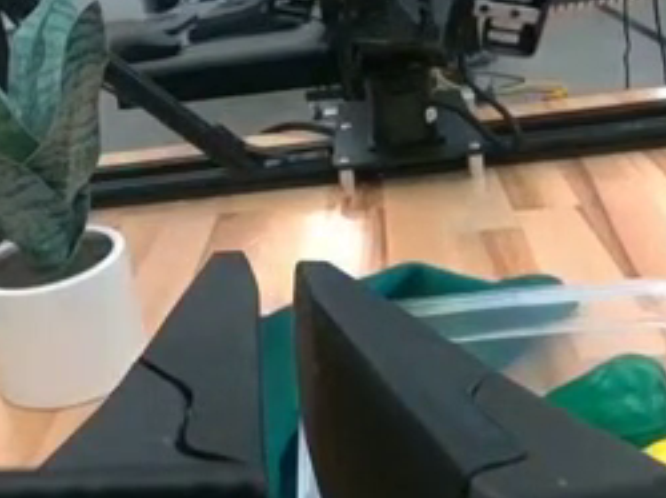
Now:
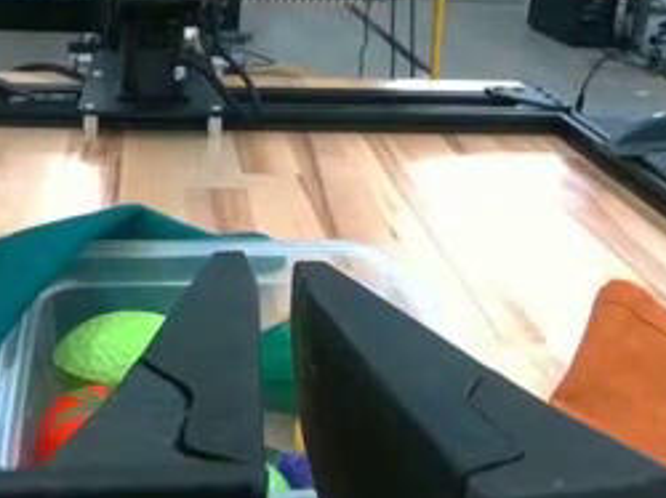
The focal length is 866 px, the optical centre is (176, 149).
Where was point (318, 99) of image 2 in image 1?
[586, 121]
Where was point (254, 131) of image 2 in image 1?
[519, 164]
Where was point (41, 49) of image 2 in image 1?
[280, 104]
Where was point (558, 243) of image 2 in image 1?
out of view
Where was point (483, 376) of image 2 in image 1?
on the gripper
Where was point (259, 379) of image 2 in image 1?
on the gripper
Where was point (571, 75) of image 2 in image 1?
out of view
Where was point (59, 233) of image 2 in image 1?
hidden
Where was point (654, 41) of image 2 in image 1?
out of view
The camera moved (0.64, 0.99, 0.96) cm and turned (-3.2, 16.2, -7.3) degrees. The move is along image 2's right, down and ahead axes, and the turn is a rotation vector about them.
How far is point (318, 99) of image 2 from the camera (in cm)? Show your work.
In image 1: (586, 121)
Lens distortion: small
Corrected for the turn = (586, 121) rotated by (3.2, -16.2, 7.3) degrees = (319, 110)
Disparity in y = 110 − 99 = 11 px
Pixels from centre = 110 − 149 = -39 px
Depth = (focal length × move down − pixels from centre × move ahead) / disparity = (866 × 0.99 − (-39) × 0.96) / 11 = (857.34 − (-37.44)) / 11 = 894.78 / 11 = 81.3 cm
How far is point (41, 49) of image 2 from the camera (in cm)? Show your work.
In image 1: (280, 104)
Lens distortion: small
Corrected for the turn = (280, 104) rotated by (3.2, -16.2, 7.3) degrees = (42, 53)
Disparity in y = 53 − 49 = 4 px, too small to triangulate
Depth ≈ 109.4 cm
